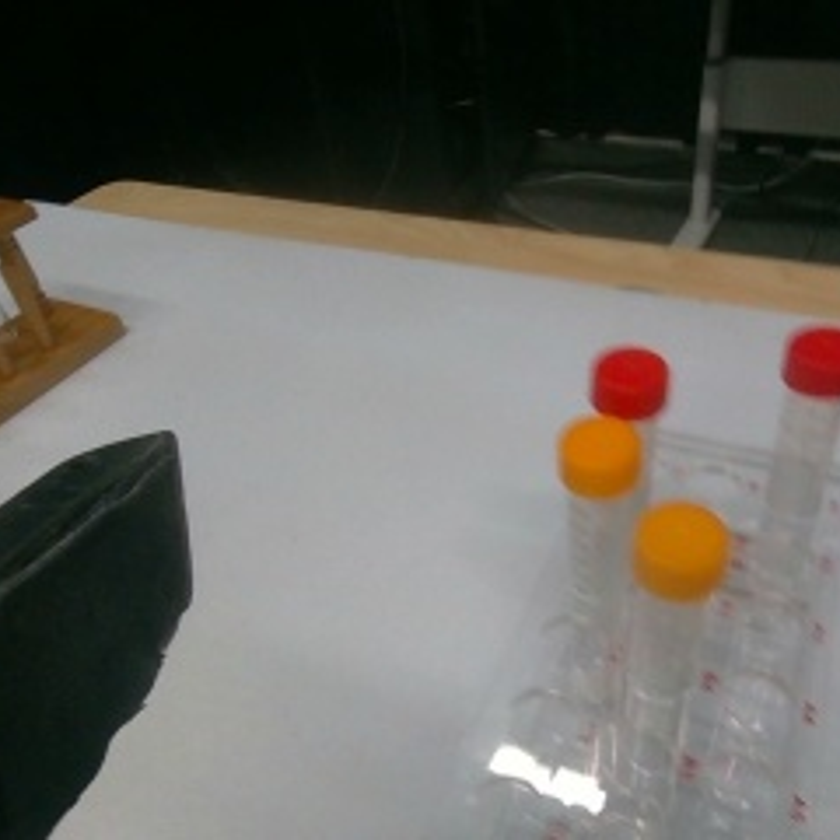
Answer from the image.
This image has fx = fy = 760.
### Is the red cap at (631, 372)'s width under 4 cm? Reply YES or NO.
YES

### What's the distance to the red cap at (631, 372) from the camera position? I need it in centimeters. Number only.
19.9

